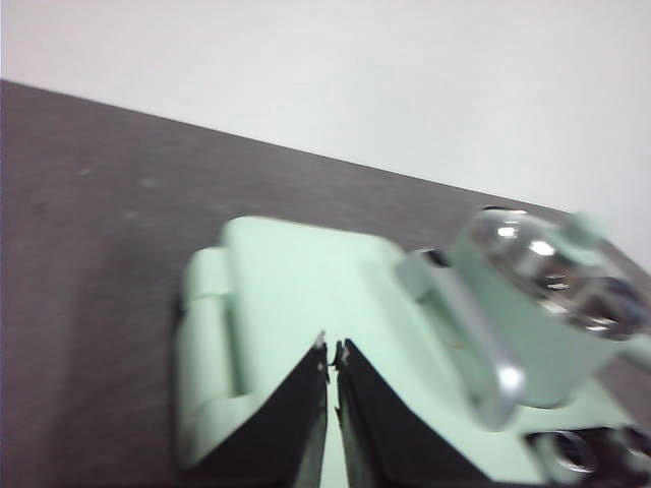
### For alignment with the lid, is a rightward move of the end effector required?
Yes

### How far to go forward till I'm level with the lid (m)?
0.227 m

